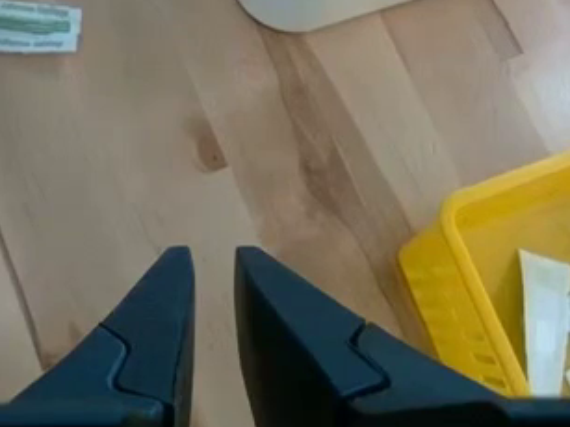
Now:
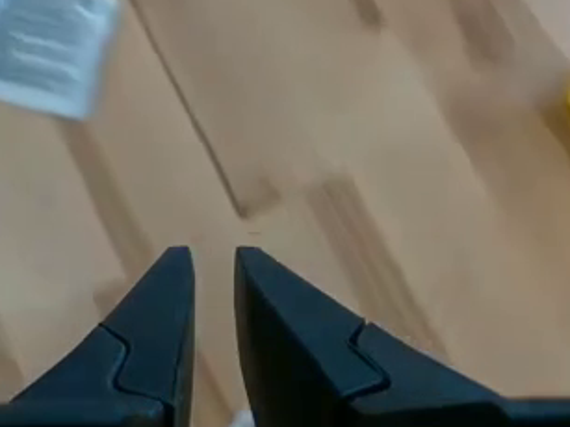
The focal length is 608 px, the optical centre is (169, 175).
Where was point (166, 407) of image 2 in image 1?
on the gripper
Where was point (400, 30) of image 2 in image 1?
[239, 174]
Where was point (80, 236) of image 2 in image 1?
out of view
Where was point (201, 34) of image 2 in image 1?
[27, 165]
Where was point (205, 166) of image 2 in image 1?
[11, 311]
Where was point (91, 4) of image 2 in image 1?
out of view
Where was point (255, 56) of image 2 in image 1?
[82, 193]
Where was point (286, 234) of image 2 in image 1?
hidden
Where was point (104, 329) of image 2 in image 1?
on the gripper
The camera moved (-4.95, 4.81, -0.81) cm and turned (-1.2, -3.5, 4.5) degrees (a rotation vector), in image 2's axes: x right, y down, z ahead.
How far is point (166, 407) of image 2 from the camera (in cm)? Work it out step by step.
In image 1: it moves with the camera, so can't triangulate
Depth ≈ 5.8 cm
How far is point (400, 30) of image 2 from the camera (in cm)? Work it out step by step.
In image 1: (239, 174)
Lens distortion: small
Without the rotation = (239, 174) rotated by (1.2, 3.5, -4.5) degrees = (276, 154)
Disparity in x = 276 - 400 = -124 px
Pixels from centre = 276 - 169 = 107 px
Depth = (focal length × move right - pixels from centre × move ahead) / disparity = (608 × (-4.95) - 107 × (-0.81)) / (-124) = (-3009.6 - (-86.67)) / (-124) = -2922.93 / (-124) = 23.6 cm
